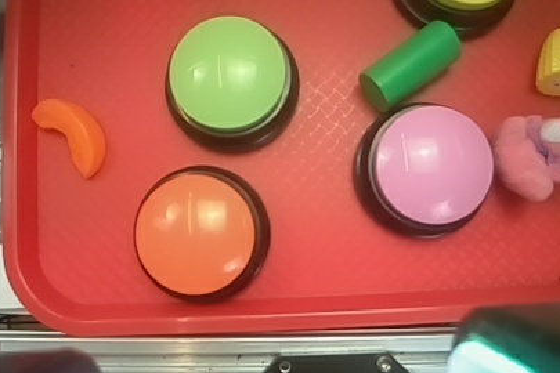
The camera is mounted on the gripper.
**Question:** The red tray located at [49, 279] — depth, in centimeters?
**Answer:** The z-distance from the camera to the red tray located at [49, 279] is 29.8 cm.

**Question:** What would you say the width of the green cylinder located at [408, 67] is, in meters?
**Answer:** Width-wise, the green cylinder located at [408, 67] comes in at 0.030 m.

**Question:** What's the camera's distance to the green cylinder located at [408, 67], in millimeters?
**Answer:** The camera sees the green cylinder located at [408, 67] at a depth of 281 mm.

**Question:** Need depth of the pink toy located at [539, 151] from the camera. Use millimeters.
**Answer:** The range from the camera to the pink toy located at [539, 151] is 279 mm.

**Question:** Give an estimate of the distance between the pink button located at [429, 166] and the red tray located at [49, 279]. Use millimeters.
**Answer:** As the crow flies, the pink button located at [429, 166] to the red tray located at [49, 279] is 254 mm.

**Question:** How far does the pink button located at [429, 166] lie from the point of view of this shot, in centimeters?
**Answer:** The camera is separated from the pink button located at [429, 166] by 27.0 cm.

